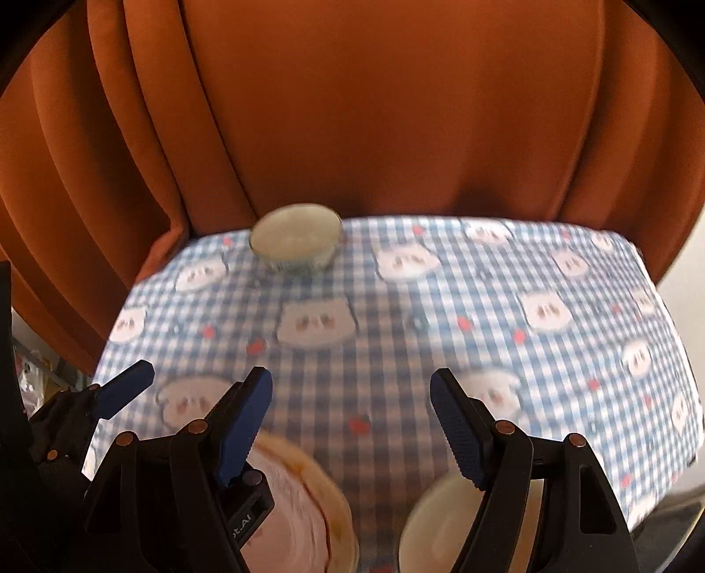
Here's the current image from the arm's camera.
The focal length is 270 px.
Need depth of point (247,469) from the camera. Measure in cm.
Roughly 7.6cm from the viewpoint.
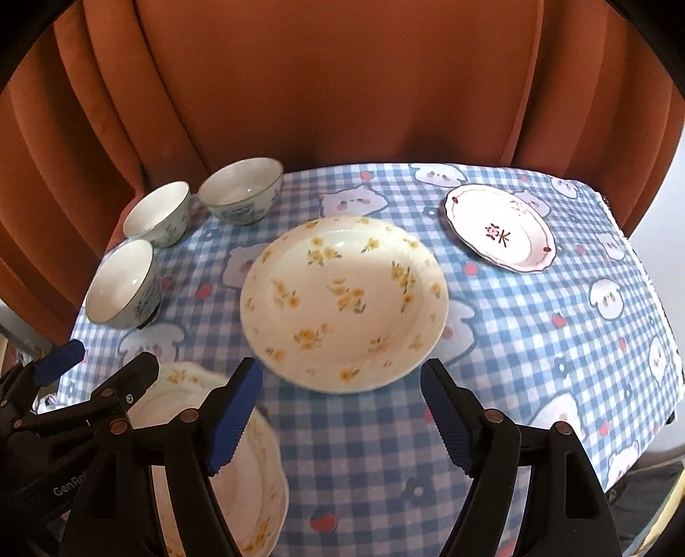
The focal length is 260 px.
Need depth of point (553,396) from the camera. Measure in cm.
Roughly 20.2cm from the viewpoint.
